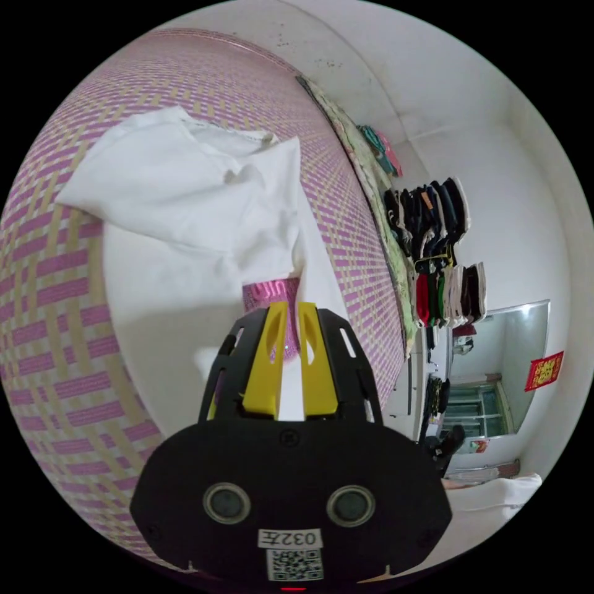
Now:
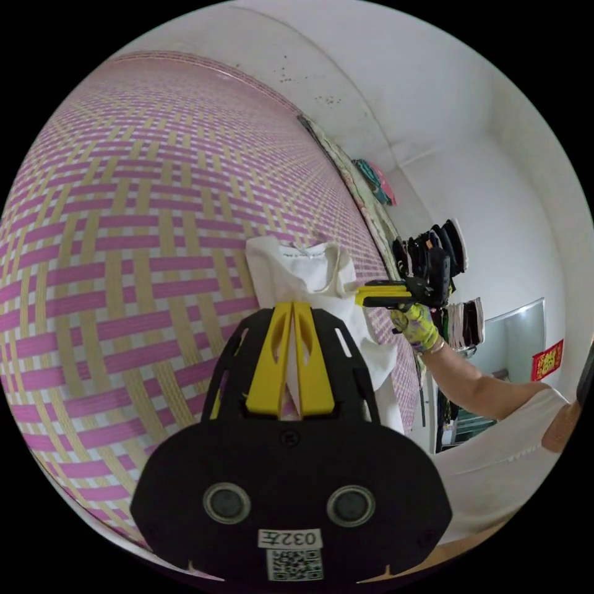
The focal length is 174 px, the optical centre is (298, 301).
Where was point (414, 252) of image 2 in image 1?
[407, 203]
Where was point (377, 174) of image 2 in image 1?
[381, 140]
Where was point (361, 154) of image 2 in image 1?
[367, 121]
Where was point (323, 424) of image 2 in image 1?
on the gripper
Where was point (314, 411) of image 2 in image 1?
on the gripper
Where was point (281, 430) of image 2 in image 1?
on the gripper
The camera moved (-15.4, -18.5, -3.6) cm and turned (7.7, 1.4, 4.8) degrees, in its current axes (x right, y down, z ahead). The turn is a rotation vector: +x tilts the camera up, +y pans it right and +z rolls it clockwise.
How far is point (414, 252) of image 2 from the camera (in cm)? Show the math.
Match in image 1: (407, 203)
Lens distortion: too large to triangulate
Depth: about 86.8 cm
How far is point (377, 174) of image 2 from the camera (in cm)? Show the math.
Match in image 1: (381, 140)
Lens distortion: too large to triangulate
Depth: about 156.8 cm
